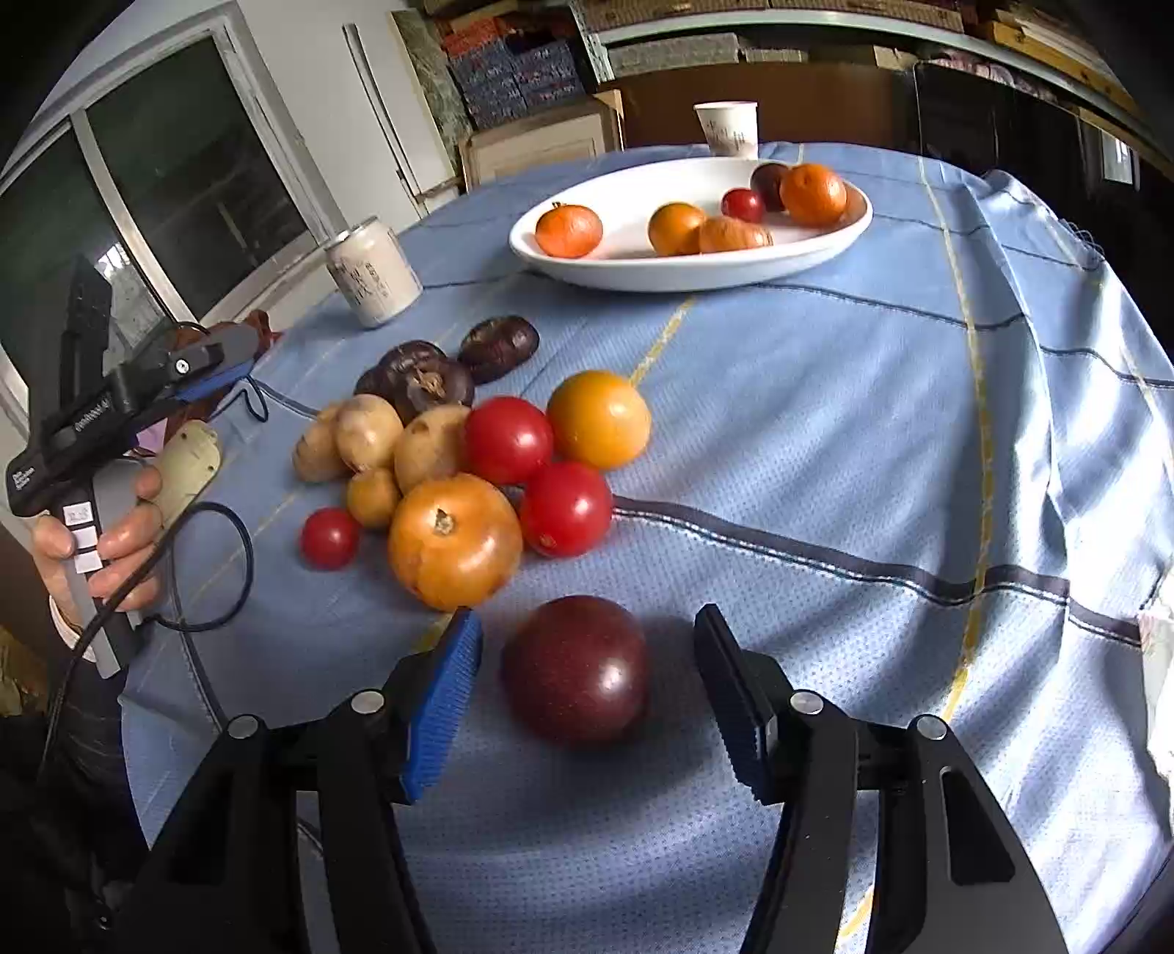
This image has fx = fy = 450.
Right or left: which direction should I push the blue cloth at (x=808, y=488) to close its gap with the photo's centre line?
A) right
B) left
B

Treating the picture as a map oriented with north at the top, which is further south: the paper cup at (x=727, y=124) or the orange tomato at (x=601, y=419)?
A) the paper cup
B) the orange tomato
B

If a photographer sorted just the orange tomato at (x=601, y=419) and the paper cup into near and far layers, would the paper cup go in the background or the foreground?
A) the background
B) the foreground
A

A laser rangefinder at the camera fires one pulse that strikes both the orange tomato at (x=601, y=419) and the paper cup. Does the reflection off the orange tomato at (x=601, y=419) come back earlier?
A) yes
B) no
A

